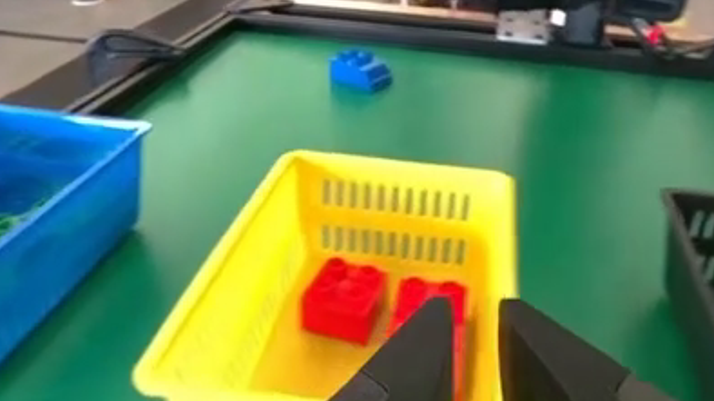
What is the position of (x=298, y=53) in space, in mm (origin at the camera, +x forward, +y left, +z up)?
(604, 57, 147)

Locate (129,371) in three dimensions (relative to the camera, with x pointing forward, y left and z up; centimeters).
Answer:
(26.1, 9.7, -7.3)

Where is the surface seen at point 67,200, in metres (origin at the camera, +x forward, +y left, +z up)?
(0.278, 0.128, 0.000)

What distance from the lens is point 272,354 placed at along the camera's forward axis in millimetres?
262

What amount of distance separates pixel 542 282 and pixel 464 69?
1.047 feet

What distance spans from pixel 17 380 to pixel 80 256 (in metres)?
0.064

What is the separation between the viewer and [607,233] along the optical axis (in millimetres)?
343

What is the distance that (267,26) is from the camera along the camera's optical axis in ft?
2.152

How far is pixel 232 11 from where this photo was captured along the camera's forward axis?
26.22 inches

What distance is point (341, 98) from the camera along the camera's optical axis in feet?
1.666

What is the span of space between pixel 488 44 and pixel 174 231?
39.4 cm

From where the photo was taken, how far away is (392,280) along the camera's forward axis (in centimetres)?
30.0

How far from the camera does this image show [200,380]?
0.213 m

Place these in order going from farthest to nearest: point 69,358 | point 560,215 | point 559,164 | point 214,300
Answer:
point 559,164 > point 560,215 > point 69,358 > point 214,300

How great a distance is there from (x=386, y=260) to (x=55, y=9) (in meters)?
3.757

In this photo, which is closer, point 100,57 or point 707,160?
point 707,160

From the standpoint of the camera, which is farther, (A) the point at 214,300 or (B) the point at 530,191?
(B) the point at 530,191

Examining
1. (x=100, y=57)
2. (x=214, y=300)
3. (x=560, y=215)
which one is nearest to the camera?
(x=214, y=300)

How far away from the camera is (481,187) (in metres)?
0.283

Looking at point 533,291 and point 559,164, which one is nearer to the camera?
point 533,291

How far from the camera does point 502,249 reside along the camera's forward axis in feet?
0.778

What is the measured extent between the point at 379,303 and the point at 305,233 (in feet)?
0.201

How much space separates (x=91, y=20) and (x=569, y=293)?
3.528 metres
